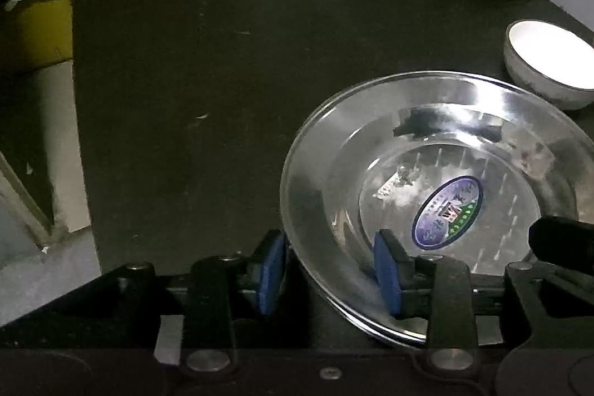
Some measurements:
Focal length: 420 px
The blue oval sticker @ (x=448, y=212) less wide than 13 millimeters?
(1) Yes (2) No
2
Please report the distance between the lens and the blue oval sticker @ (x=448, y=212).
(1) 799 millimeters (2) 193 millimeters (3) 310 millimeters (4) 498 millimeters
2
